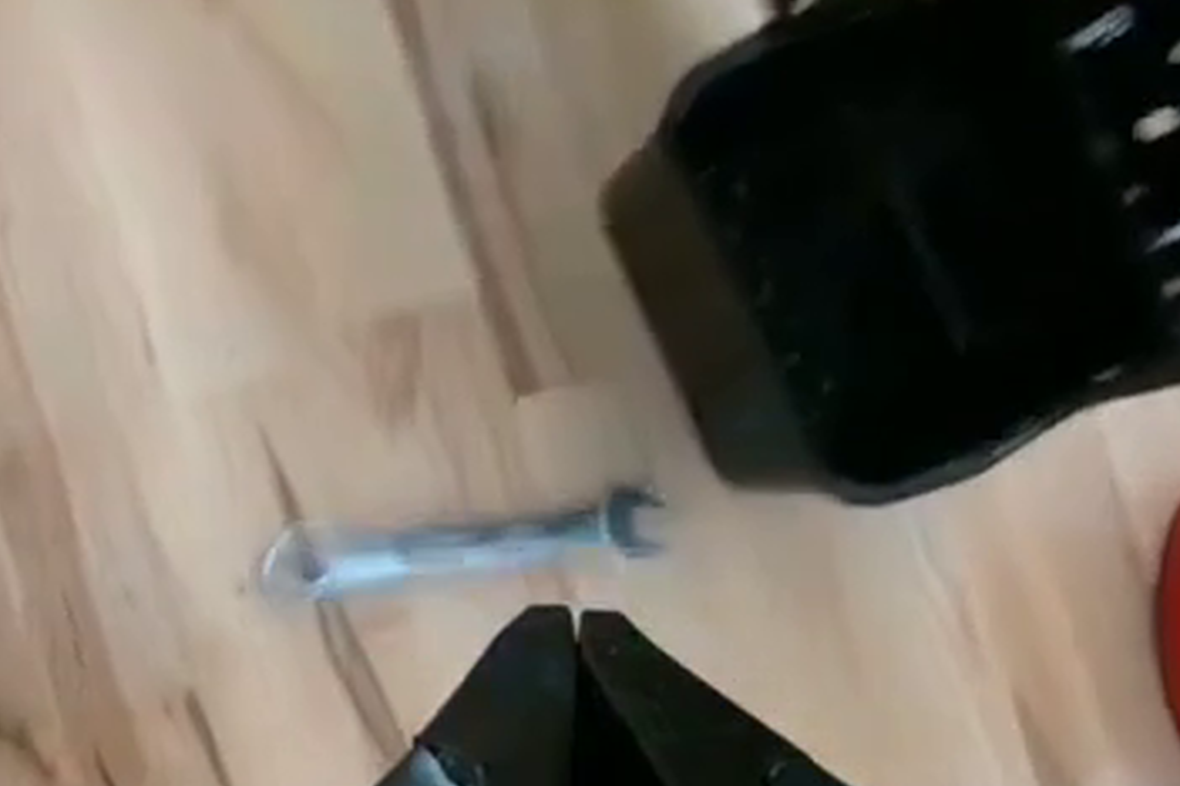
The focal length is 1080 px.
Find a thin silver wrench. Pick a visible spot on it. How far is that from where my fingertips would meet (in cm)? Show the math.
Where the fingertips would meet: at (574, 640), depth ≈ 10.9 cm
Thin silver wrench: at (324, 565), depth ≈ 27.6 cm
Forward = object depth - fingertip depth = 27.6 - 10.9 = 16.7 cm
Right of the fingertips ≈ -4.8 cm
Down from the fingertips ≈ 0.9 cm
Distance = sqrt(forward^2 + right^2 + down^2) = sqrt(16.7^2 + (-4.8)^2 + 0.9^2) = 17.4 cm
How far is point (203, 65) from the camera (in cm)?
28.6
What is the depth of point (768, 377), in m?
0.260
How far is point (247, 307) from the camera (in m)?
0.280
